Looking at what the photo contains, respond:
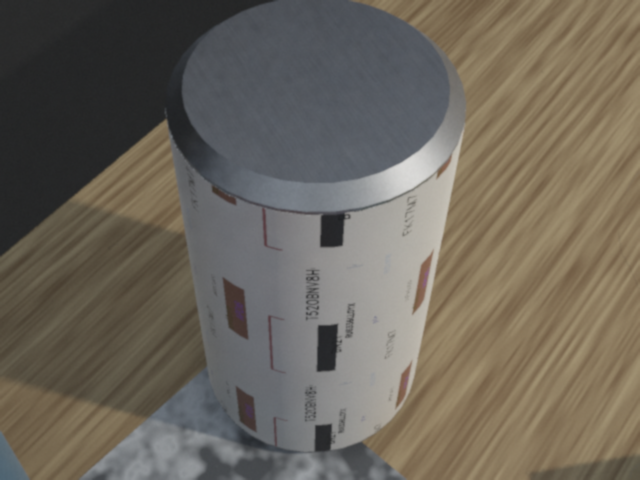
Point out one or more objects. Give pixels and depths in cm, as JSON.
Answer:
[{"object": "can", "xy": [313, 211], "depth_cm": 18.1}]

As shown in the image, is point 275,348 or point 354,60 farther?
point 275,348

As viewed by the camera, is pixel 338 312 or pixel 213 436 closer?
pixel 338 312

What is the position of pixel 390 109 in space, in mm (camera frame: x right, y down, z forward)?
(15, -28, 193)

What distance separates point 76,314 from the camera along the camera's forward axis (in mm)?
305

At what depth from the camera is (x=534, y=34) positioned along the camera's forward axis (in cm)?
39.5

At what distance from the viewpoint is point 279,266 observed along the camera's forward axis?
197 mm

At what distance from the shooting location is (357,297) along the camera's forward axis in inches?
8.19

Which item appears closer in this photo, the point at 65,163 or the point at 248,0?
the point at 65,163

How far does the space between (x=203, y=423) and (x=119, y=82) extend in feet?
1.613

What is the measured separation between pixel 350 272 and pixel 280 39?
0.055 meters

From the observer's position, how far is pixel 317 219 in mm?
183

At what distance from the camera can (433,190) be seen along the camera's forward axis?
0.193 m

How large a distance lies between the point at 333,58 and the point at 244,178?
0.039m

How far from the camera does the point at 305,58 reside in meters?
0.202

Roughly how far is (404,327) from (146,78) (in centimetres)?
56.2

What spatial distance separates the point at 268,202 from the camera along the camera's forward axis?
0.182m

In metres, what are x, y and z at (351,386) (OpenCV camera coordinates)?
(0.008, 0.039, 0.242)
